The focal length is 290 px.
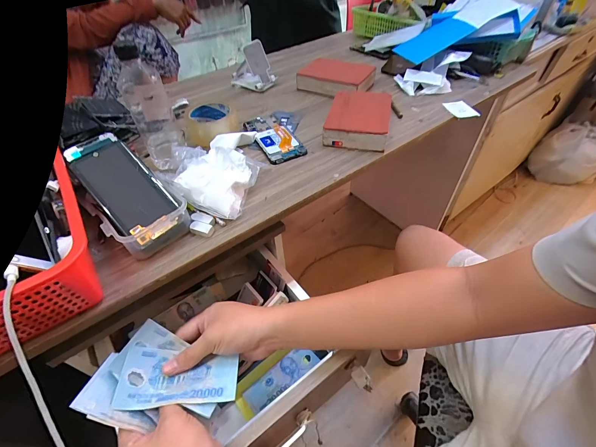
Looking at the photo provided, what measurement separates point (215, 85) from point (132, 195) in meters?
0.51

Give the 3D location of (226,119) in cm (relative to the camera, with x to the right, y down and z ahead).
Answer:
(-13.6, -19.8, 56.1)

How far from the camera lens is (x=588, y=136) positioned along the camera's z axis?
4.453 ft

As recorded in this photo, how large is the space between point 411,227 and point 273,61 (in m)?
0.64

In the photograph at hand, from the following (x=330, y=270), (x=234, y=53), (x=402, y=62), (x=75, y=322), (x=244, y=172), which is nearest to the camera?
(x=75, y=322)

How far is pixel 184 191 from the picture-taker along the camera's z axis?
41.6 centimetres

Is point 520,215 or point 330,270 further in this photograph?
point 520,215

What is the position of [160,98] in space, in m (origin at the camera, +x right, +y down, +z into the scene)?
(-0.216, -0.196, 0.461)

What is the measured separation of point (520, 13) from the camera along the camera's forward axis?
2.273ft

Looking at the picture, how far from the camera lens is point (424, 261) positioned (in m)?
0.65

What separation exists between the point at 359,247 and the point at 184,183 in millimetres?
986

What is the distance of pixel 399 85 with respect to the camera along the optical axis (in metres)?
0.70

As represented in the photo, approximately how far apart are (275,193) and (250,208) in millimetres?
49

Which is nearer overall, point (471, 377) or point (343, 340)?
point (343, 340)

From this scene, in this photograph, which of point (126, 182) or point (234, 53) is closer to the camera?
point (126, 182)

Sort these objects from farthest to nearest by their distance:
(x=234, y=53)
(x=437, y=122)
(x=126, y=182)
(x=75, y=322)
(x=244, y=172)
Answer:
(x=234, y=53), (x=437, y=122), (x=244, y=172), (x=126, y=182), (x=75, y=322)

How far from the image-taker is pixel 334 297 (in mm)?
377

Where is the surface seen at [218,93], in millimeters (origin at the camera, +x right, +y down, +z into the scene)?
(-196, -323, 730)

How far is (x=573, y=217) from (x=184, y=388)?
1696 mm

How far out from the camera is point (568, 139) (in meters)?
1.39

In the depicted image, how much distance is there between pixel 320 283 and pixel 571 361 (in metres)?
0.79

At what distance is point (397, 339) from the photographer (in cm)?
35.9

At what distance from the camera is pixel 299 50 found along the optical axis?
0.89m
